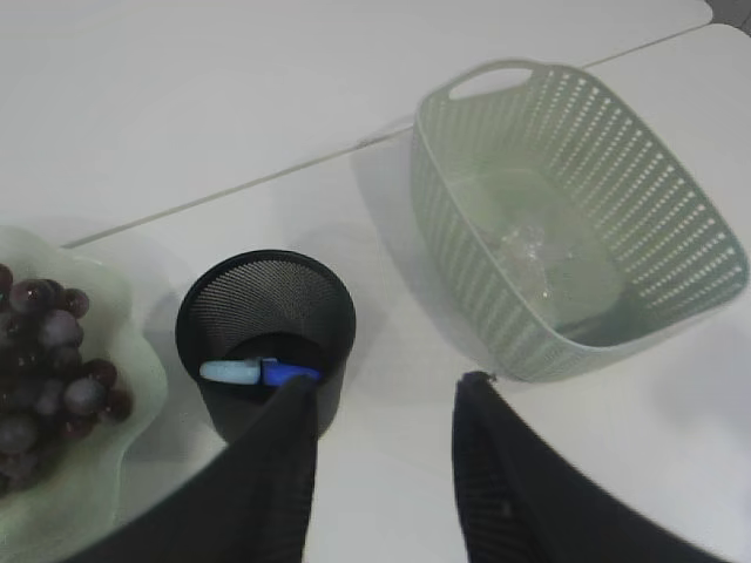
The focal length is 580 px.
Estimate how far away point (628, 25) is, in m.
0.61
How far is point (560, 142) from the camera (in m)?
0.45
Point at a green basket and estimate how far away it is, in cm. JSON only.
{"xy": [580, 246], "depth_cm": 44.1}
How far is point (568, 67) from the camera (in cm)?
41.1
